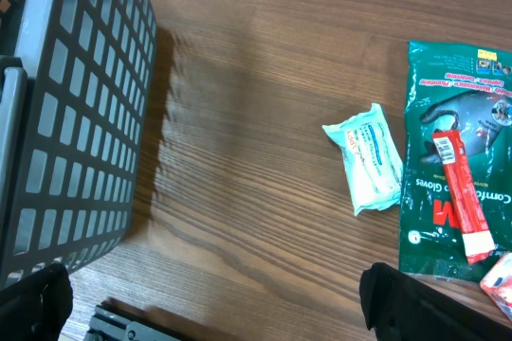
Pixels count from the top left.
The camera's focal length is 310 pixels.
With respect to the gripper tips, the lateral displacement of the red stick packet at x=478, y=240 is 0.292 m to the right.
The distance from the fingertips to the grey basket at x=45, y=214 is 0.157 m.
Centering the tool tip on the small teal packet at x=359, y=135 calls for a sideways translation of 0.164 m to the right.
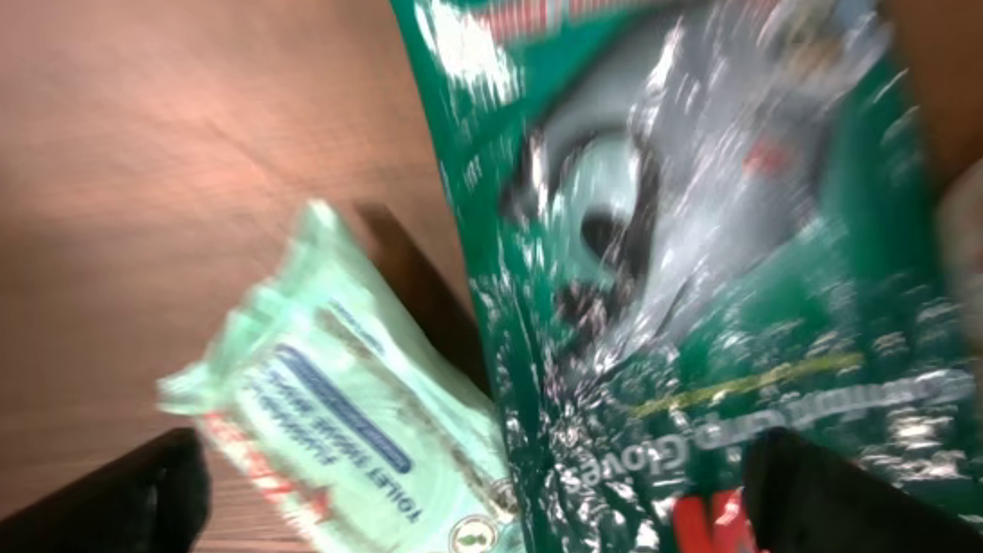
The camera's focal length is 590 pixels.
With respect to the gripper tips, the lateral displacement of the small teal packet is 0.036 m to the left.
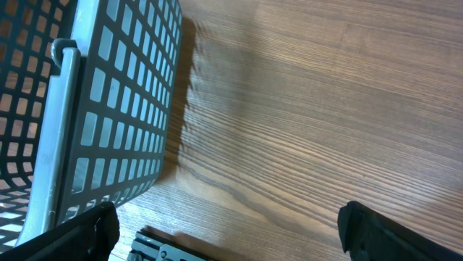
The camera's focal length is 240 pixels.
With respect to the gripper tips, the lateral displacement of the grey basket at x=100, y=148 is 0.114 m to the left.
